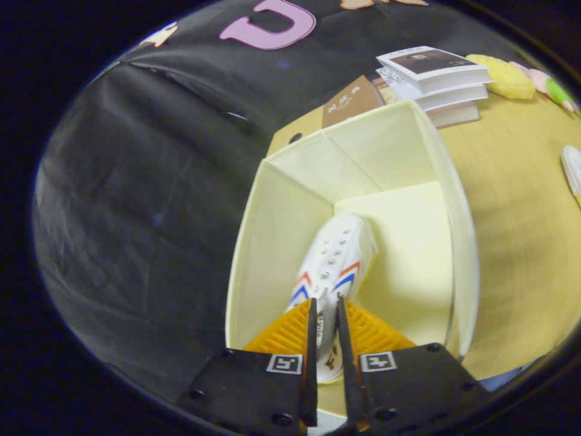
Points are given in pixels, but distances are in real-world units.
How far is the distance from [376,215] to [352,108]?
0.29 metres

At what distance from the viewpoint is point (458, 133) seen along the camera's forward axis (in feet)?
0.71

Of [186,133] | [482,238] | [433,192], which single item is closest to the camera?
[482,238]

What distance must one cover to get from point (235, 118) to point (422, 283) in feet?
3.36

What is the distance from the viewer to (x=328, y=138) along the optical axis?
194 mm

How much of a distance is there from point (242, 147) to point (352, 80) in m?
0.60

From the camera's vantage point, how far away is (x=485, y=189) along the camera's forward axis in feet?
0.55

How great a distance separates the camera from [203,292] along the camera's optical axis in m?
0.68

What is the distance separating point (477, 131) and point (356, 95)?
0.943ft

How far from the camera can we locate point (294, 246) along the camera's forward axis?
0.843 ft

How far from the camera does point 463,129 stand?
209mm

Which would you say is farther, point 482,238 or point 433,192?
point 433,192

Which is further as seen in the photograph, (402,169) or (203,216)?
(203,216)

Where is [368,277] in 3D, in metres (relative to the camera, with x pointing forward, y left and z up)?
(0.245, -0.105, -0.093)

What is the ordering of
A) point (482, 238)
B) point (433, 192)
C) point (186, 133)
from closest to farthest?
point (482, 238) < point (433, 192) < point (186, 133)

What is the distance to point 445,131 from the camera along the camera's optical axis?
0.23 m

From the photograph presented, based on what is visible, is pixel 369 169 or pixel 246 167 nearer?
pixel 369 169

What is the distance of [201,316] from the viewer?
63.0 cm

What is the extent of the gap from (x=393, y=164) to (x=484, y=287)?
21.1 centimetres

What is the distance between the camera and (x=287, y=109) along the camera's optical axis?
78.5 cm

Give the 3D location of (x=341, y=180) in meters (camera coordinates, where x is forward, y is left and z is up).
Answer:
(0.269, -0.071, 0.061)

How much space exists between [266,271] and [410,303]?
0.598 ft

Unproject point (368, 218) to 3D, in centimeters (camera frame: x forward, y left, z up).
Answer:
(27.9, -11.6, 0.0)
